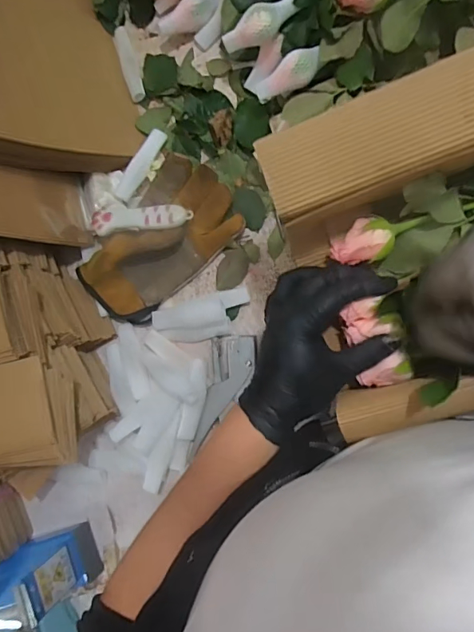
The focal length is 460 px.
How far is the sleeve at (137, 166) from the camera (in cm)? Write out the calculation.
Endpoints: (163, 132), (118, 199)
True size ~ 9.5 cm
Size in pixels = sqrt((163 - 118)**2 + (199 - 132)**2) = 81 px
Depth = focal length * true size / size in pixels = 460 * 9.5 / 81 = 54.0 cm
